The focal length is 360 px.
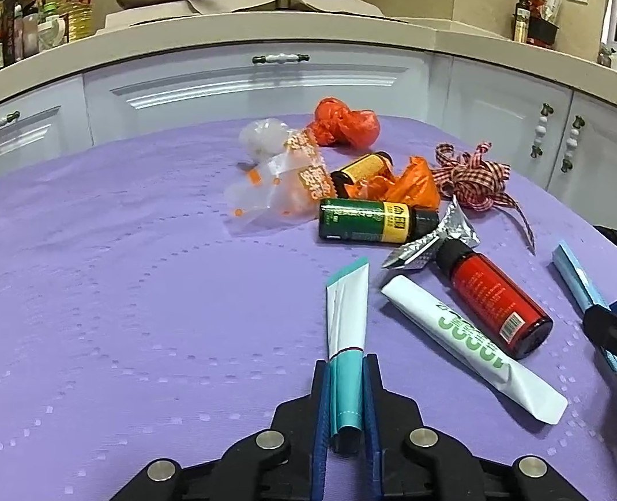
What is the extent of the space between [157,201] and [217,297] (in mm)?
129

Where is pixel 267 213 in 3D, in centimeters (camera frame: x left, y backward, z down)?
(2.5, -20.9, -2.2)

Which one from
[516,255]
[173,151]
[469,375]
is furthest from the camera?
[173,151]

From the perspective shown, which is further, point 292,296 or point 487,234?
point 487,234

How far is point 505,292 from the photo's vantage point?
5.42 inches

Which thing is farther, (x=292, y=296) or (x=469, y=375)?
(x=292, y=296)

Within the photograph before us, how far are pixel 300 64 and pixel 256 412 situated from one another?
72.6 cm

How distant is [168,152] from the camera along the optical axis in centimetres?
35.7

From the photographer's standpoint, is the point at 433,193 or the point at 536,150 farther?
the point at 536,150

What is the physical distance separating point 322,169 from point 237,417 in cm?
16.5

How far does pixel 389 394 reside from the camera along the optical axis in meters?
0.094

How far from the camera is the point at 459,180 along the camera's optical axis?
0.233 m

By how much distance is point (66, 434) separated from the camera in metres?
0.098

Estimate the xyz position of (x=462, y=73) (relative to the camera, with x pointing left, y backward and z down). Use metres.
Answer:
(-0.358, -0.722, -0.441)

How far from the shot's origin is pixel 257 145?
0.265 metres

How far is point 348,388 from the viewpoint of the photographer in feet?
0.357

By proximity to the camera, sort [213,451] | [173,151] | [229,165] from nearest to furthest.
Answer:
[213,451], [229,165], [173,151]

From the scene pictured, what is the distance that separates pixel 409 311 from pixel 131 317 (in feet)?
0.421

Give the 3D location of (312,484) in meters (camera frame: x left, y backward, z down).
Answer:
(0.000, -0.064, 0.050)

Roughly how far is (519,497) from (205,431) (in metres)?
0.099

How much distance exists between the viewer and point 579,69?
43.1 cm

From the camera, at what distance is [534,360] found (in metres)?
0.129

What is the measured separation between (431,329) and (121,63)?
0.683 metres
